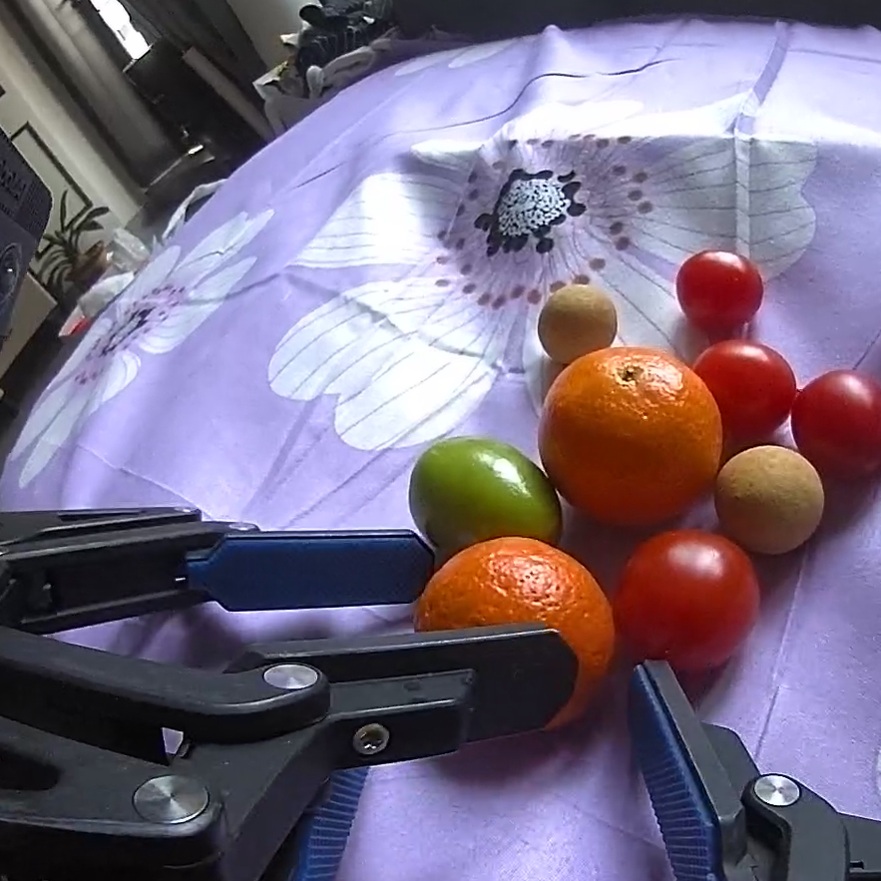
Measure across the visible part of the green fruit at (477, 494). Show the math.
Physical size ≈ 3.8 cm
Endpoints: (409, 503), (551, 485)
Apparent size = sqrt((551 - 409)^2 + (503 - 485)^2) = 143 px
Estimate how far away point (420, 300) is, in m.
0.241
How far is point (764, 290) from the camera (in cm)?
18.6
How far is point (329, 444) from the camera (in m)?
0.200
